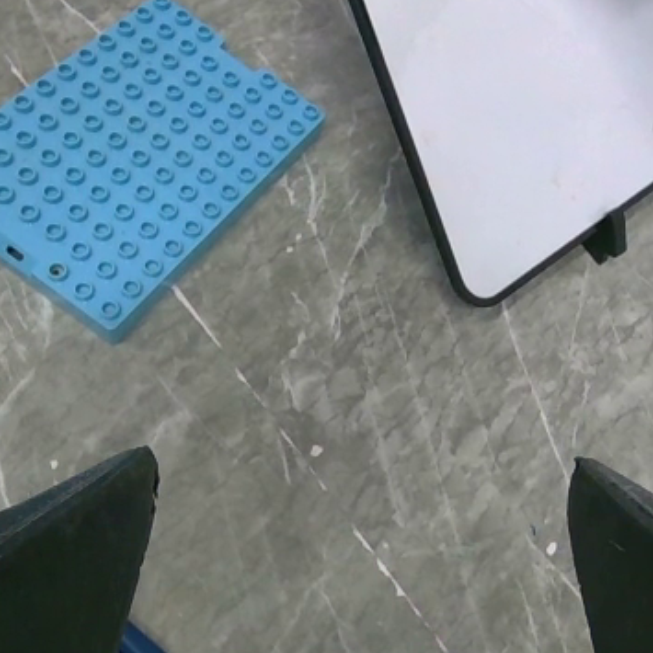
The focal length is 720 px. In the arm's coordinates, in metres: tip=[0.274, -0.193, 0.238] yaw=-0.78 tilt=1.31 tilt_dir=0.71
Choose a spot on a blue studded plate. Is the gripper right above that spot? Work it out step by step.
Blue studded plate: pixel (118, 160)
Going straight down, the gripper lands at: (245, 602)
Gap right in the image ≈ -0.093 m
Gap up in the image ≈ 0.222 m
Image right, in the arm's axes = (cos(yaw), sin(yaw)) = (cos(-0.78), sin(-0.78)) = (0.711, -0.703)
Image up, in the arm's axes = (-sin(yaw), cos(yaw)) = (0.703, 0.711)
Move = gap right * image right + gap up * image up = -0.093 * (0.711, -0.703) + 0.222 * (0.703, 0.711) = (0.090, 0.223) m
Target = tip + move = (0.274, -0.193) + (0.090, 0.223) = (0.364, 0.030) m
Length of the move = sqrt(0.090^2 + 0.223^2) = 0.240 m
Lined up (within 0.02 m)? 0.240 >= 0.02, so no
